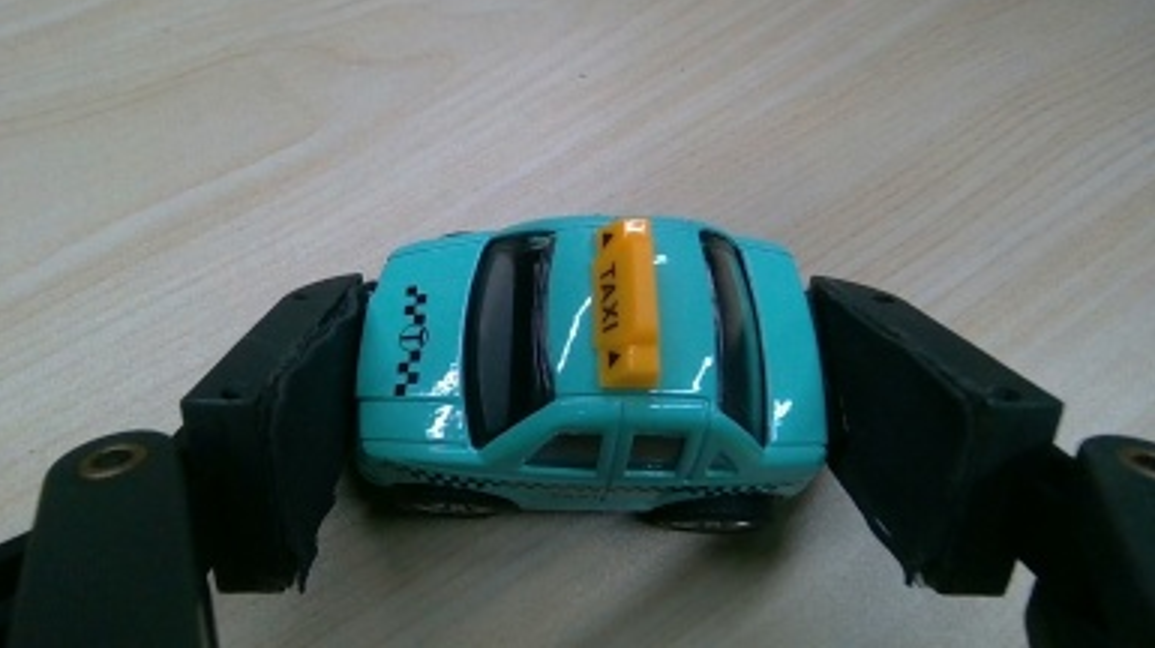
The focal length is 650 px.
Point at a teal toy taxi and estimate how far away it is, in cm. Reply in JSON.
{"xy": [589, 373], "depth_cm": 6.6}
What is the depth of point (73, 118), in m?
0.13
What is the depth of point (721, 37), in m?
0.14
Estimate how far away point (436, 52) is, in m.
0.14
